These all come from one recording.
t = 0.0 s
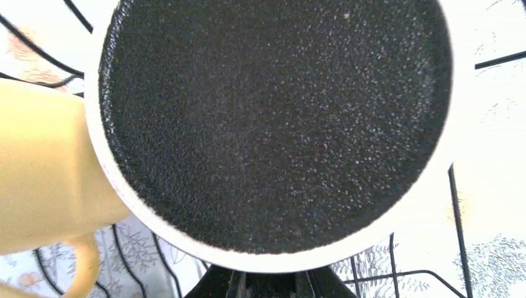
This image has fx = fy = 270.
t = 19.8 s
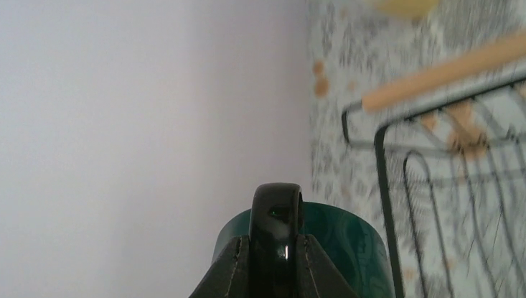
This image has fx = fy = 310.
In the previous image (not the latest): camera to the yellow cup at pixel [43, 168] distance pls 9.8 cm.
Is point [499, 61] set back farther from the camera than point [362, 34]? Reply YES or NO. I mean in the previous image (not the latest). YES.
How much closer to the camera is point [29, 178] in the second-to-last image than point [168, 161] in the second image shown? 32.2 cm.
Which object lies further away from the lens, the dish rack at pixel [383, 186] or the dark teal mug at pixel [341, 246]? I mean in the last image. The dish rack.
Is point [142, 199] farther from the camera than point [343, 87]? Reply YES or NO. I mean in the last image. NO.
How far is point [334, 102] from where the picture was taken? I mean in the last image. 54.8 cm.
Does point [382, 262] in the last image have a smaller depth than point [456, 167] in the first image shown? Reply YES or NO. YES.
